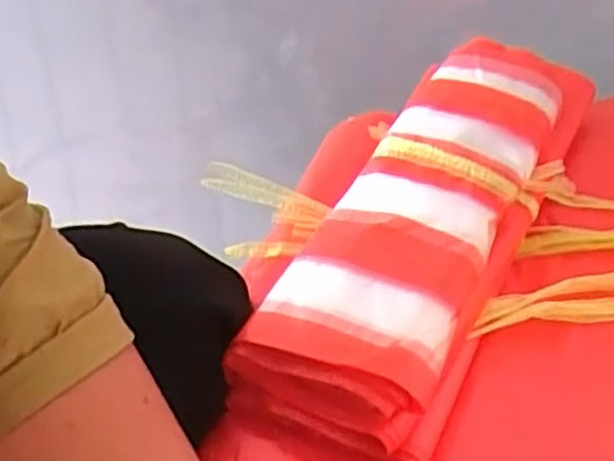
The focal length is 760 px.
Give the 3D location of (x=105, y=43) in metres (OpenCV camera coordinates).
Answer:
(-0.313, -0.291, 1.189)

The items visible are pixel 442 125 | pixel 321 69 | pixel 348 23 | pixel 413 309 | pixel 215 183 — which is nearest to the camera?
pixel 413 309

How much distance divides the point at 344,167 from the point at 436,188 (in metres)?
0.166

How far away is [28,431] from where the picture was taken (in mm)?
289

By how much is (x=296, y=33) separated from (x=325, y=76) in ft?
0.302

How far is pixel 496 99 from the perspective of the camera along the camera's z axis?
20.09 inches

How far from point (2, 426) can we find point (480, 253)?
25.5cm

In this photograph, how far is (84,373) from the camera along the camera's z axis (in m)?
0.301

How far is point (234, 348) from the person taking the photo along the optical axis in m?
0.399

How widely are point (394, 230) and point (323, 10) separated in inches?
24.34

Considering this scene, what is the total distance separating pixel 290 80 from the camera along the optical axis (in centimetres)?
120.0

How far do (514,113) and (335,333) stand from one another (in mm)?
209

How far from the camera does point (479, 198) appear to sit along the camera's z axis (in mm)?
440

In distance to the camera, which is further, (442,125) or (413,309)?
(442,125)

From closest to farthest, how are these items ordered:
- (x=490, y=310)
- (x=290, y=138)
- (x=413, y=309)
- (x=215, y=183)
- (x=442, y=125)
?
(x=413, y=309) < (x=490, y=310) < (x=442, y=125) < (x=215, y=183) < (x=290, y=138)

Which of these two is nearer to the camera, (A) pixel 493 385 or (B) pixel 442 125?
(A) pixel 493 385

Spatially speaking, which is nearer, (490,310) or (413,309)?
(413,309)

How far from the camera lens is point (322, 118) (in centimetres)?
126.7

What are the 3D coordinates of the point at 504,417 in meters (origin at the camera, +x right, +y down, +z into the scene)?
(0.104, 0.098, 0.400)

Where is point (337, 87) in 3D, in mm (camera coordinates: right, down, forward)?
(47, -218, 1165)

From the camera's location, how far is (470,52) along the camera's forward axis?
583mm

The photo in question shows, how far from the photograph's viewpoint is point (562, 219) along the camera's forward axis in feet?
1.668

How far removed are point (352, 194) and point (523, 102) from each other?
0.147m
